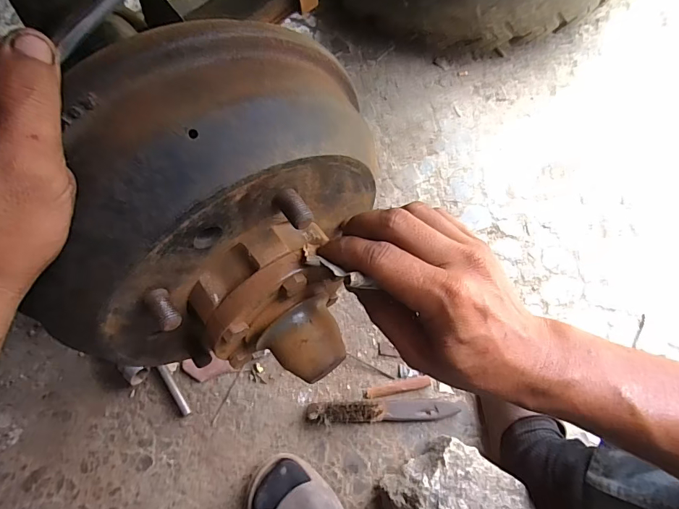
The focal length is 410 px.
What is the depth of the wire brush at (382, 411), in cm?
64.5
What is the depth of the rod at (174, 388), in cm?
67.0
